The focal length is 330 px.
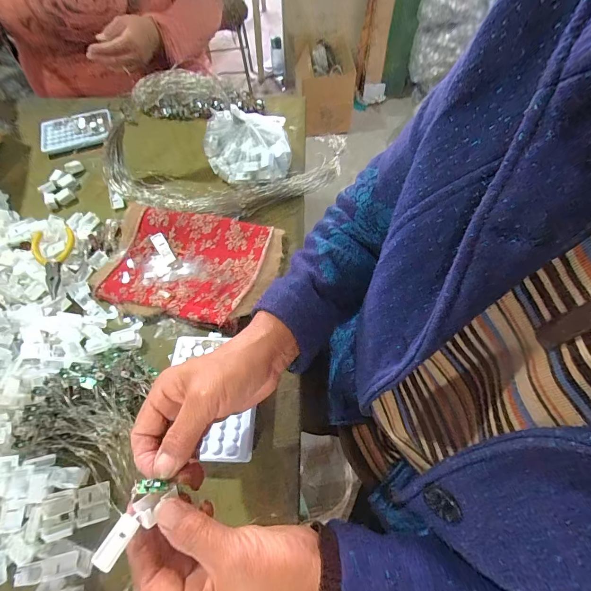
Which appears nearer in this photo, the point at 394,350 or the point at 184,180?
the point at 394,350

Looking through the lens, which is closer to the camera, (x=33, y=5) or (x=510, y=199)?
(x=510, y=199)

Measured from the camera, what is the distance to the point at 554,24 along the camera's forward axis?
158 millimetres

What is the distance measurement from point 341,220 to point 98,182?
1.611ft

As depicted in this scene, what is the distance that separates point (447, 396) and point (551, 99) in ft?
0.690

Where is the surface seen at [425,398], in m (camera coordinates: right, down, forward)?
(0.113, 0.089, 0.283)

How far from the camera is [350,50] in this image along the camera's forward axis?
5.486 ft

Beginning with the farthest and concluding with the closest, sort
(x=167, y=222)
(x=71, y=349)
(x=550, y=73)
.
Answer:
1. (x=167, y=222)
2. (x=71, y=349)
3. (x=550, y=73)

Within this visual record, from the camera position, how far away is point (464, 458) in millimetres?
194

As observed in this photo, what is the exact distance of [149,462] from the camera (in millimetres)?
230

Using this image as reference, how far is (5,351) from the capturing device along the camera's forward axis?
37.1 cm

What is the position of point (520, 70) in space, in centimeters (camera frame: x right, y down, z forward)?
(11.8, -11.8, 17.1)

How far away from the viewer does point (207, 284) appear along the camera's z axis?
450mm

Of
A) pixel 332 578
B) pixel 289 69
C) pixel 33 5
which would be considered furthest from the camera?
pixel 289 69

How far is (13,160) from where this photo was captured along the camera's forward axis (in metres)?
0.611

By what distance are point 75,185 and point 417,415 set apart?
0.642m

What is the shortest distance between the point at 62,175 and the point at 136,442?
0.559 meters

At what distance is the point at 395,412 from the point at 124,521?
0.717 feet

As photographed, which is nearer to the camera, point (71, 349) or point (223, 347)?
point (223, 347)

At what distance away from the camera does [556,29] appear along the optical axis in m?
0.158

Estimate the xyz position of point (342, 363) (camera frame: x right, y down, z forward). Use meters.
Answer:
(0.061, 0.088, 0.426)

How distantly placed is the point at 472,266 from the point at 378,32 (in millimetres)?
1900

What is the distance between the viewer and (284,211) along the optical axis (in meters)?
0.533
